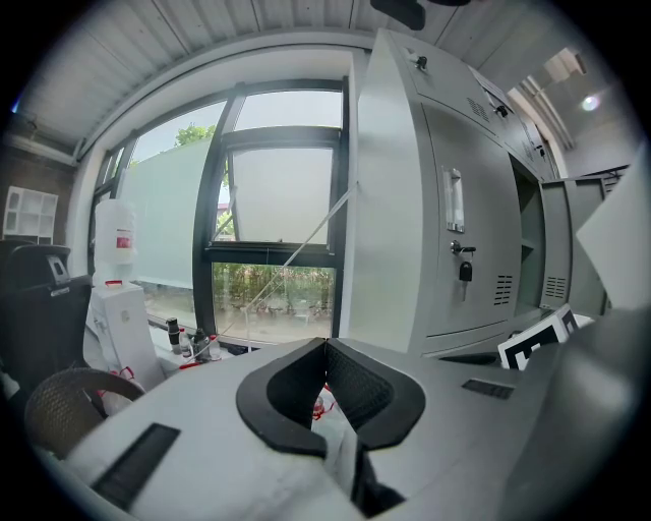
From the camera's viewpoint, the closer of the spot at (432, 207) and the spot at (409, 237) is the spot at (432, 207).
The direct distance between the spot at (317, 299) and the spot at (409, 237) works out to 87.7 cm.
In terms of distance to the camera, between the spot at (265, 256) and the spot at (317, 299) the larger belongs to the spot at (317, 299).
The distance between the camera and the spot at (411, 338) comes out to 19.7 cm.
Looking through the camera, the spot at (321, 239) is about 100.5 cm away.
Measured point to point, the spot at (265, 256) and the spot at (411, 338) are 85.7 cm apart.
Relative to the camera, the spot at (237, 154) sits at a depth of 96.0 cm.
